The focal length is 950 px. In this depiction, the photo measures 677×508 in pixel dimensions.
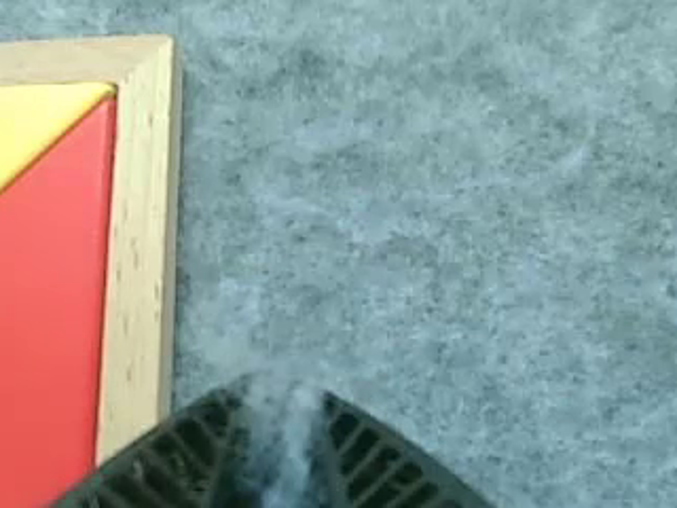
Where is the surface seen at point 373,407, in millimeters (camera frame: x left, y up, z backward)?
(-6, -25, -156)

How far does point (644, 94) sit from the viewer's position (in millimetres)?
170

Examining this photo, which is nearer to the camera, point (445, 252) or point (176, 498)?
point (176, 498)

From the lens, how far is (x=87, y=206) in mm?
159

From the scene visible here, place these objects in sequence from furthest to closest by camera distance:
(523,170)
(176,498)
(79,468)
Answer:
(523,170)
(79,468)
(176,498)

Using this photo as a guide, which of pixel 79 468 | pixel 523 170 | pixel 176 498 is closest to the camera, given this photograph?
pixel 176 498

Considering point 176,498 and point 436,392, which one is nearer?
point 176,498

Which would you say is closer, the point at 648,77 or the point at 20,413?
the point at 20,413

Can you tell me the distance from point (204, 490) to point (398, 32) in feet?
0.325

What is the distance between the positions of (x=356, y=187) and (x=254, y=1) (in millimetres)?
43

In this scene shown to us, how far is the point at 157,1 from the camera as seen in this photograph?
0.593ft

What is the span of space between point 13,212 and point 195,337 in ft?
0.120

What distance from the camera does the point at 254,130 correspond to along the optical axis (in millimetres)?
171

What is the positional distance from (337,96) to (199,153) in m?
0.027

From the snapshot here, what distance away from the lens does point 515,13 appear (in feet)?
0.578

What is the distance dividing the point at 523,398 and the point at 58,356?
0.075 metres

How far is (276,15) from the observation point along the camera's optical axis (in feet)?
0.585

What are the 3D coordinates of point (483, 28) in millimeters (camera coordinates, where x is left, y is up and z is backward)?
(-27, 42, -176)

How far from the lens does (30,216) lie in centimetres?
15.9

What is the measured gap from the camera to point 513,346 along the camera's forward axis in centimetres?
15.8

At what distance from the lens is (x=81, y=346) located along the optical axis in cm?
15.2

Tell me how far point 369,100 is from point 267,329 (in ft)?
0.150

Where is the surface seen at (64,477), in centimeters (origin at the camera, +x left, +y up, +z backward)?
(4.2, -3.4, -14.7)
